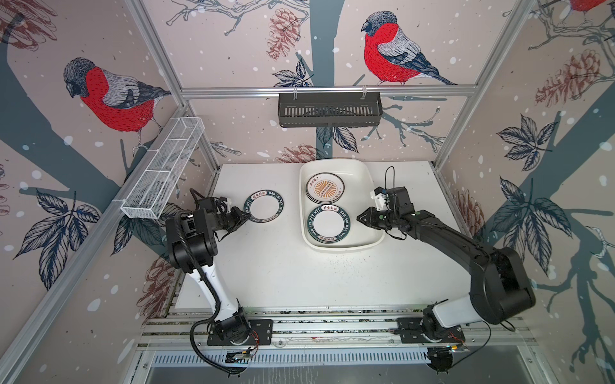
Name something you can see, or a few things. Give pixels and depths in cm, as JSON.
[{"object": "green rim plate beside bin", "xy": [329, 223], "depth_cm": 98.3}, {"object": "large orange sunburst plate", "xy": [323, 188], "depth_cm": 110.6}]
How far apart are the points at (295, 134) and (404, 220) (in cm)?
69.3
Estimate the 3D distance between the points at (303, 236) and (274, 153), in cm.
53.5
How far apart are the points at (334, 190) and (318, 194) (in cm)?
8.3
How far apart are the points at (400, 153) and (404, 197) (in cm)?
59.4
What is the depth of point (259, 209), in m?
1.056
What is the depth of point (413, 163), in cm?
122.8
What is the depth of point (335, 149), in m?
1.216
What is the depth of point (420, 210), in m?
0.674
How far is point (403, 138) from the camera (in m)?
1.163
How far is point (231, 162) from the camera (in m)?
1.268
